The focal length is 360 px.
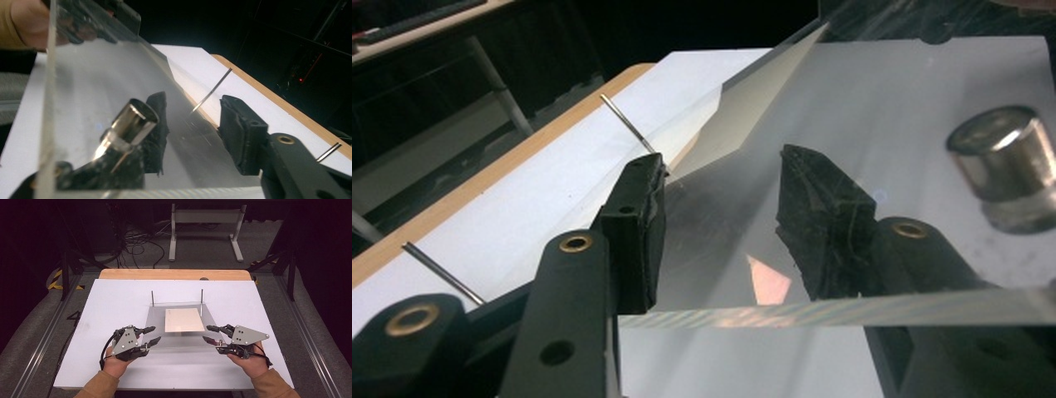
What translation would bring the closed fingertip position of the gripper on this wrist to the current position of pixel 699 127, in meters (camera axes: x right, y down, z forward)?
(-0.010, -0.079, 0.309)

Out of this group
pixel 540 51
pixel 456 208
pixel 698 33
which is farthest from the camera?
pixel 540 51

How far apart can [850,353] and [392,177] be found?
1.774m

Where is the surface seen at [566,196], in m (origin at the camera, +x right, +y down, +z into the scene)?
(-0.138, -0.003, 0.363)

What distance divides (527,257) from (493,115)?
5.443ft

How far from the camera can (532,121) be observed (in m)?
2.218

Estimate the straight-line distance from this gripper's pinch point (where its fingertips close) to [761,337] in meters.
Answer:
0.131

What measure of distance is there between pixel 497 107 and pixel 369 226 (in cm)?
69.3

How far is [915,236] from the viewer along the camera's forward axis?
7.1 cm

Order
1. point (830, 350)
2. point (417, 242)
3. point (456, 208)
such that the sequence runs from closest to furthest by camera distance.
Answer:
1. point (830, 350)
2. point (417, 242)
3. point (456, 208)

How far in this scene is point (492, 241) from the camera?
331 mm

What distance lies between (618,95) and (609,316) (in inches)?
20.97

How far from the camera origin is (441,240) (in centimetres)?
35.1

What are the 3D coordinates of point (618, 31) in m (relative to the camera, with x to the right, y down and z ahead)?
(-0.311, -0.613, 1.302)

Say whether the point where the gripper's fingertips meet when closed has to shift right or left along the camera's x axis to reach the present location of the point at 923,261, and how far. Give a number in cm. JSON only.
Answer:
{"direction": "right", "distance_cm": 3.5}

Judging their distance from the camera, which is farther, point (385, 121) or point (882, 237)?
point (385, 121)

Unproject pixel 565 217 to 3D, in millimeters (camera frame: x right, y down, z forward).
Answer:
(-129, 17, 333)

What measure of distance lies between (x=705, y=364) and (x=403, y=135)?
73.19 inches

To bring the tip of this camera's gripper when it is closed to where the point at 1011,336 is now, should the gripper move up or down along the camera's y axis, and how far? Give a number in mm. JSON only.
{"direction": "down", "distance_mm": 24}

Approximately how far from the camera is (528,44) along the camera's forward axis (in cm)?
213.2

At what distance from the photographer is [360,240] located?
4.648ft

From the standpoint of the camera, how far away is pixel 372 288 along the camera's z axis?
1.040ft

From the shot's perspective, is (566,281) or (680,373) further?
(680,373)

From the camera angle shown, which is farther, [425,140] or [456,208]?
[425,140]

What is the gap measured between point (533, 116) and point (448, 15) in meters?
1.040

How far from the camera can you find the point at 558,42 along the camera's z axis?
230.1cm

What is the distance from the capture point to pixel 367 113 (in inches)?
55.23
